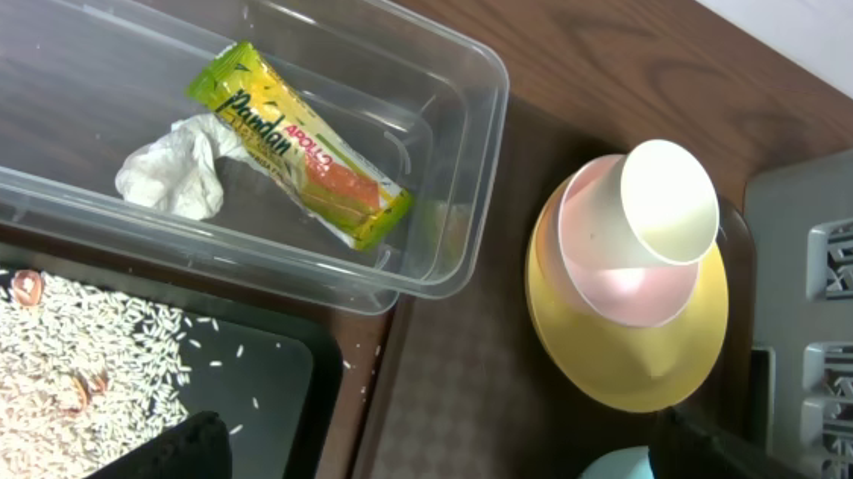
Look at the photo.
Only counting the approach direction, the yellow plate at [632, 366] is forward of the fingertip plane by 8.9 inches.
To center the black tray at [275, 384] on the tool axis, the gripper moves 3.7 inches to the left and 4.6 inches down.
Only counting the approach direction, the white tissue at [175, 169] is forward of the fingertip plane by 6.9 inches.
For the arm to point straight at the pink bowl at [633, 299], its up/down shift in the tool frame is 4.3 inches down.
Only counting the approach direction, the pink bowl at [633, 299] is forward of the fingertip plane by 9.4 inches.
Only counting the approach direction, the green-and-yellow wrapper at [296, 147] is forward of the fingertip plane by 8.6 inches.
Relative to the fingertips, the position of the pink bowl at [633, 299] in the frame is higher.
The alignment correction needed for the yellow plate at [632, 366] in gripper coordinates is 5.8 inches to the right and 6.3 inches down.
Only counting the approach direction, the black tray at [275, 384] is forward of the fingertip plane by 6.0 inches.
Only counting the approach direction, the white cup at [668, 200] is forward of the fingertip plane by 8.7 inches.
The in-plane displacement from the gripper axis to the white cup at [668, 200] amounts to 5.7 inches to the right and 1.1 inches down.
